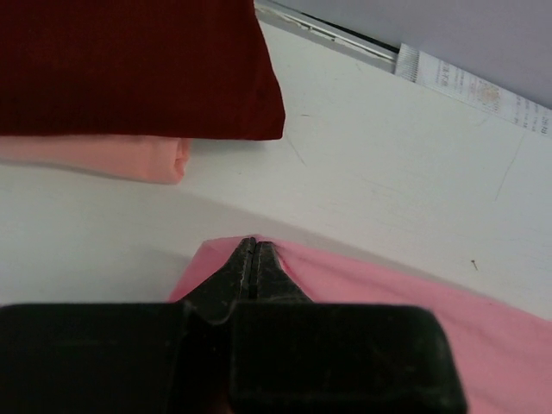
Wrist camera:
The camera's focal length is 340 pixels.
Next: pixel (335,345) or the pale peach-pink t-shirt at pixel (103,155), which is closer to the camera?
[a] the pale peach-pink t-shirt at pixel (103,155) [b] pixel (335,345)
b
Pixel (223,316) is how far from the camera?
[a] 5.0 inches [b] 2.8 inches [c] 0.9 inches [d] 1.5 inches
b
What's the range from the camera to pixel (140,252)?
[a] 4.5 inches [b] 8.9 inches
b
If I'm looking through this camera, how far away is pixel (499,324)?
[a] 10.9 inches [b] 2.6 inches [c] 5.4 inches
a
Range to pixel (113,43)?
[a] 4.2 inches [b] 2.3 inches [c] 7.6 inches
c
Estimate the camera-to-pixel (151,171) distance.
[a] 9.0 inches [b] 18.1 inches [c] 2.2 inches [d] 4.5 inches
a
